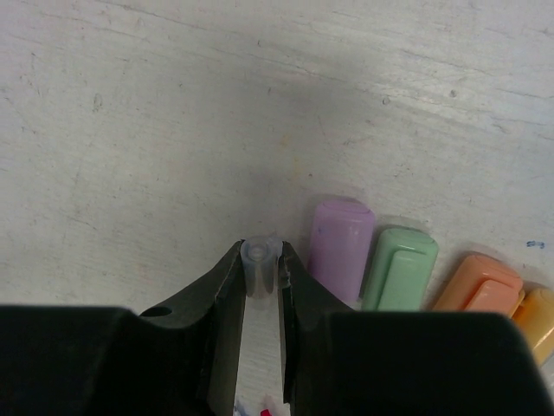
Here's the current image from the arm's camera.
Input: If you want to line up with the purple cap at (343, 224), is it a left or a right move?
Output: Right.
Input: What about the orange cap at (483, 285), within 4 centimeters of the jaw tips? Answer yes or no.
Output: No.
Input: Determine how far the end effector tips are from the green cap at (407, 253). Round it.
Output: 0.06 meters.
